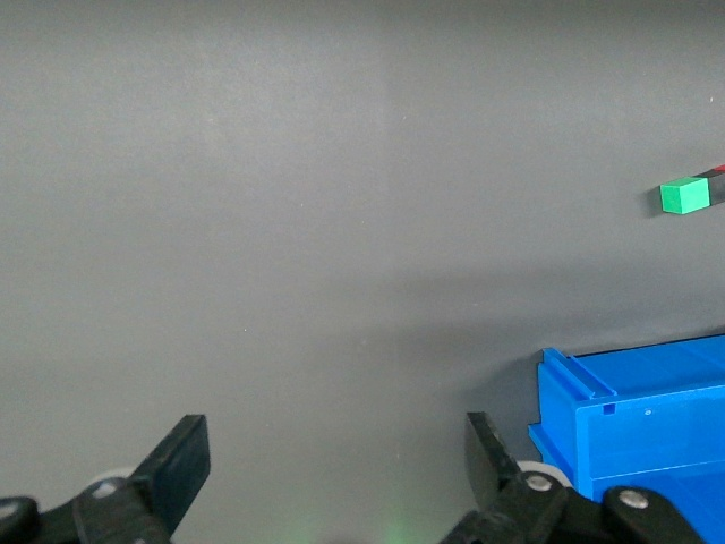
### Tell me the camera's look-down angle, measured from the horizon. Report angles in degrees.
roughly 77 degrees

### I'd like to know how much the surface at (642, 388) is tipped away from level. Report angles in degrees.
roughly 81 degrees

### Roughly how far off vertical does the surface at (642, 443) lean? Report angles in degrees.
roughly 90 degrees

